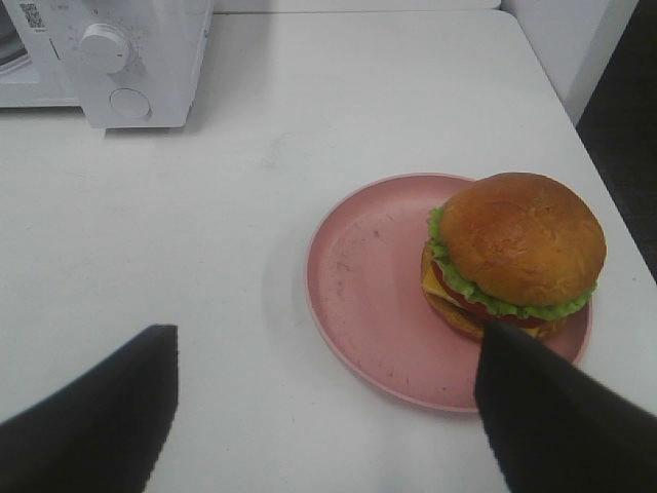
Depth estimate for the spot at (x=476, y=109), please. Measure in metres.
~0.551 metres
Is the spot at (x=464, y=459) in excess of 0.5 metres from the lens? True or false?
False
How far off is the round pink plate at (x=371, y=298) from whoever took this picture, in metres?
~0.391 metres
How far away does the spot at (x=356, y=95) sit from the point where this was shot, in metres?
~0.569 metres
